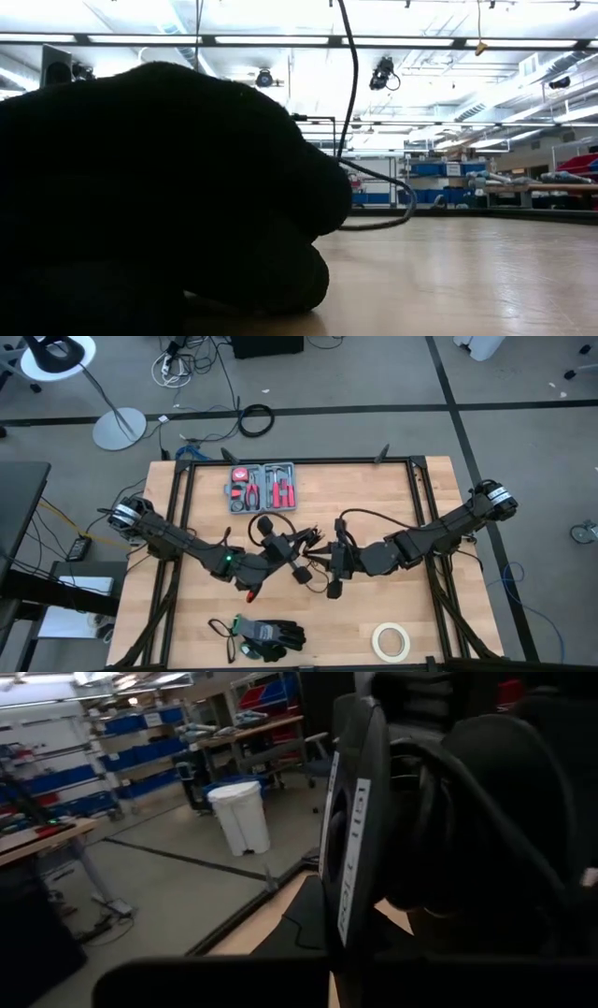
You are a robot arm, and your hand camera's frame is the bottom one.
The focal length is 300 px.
For my lab report, what is the width of the white trash bin near 240,816?
0.40 m
Check the length of the white trash bin near 240,816.
0.62 m
